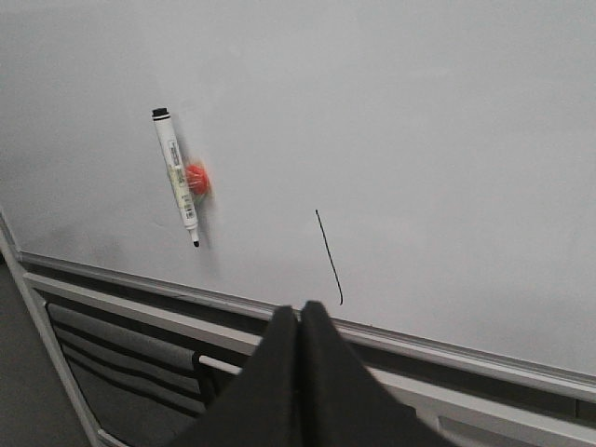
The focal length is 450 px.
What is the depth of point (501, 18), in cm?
25.4
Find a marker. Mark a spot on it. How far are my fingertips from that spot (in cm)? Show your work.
Where the fingertips would meet: at (304, 337), depth ~ 11.7 cm
Marker: at (162, 120), depth ~ 40.4 cm
Forward = object depth - fingertip depth = 40.4 - 11.7 = 28.7 cm
Right of the fingertips ~ -12.4 cm
Down from the fingertips ~ -11.4 cm
Total distance = sqrt(forward**2 + right**2 + down**2) = sqrt(28.7**2 + (-12.4)**2 + (-11.4)**2) = 33.3 cm
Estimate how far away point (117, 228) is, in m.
0.560
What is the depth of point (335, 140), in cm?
33.9
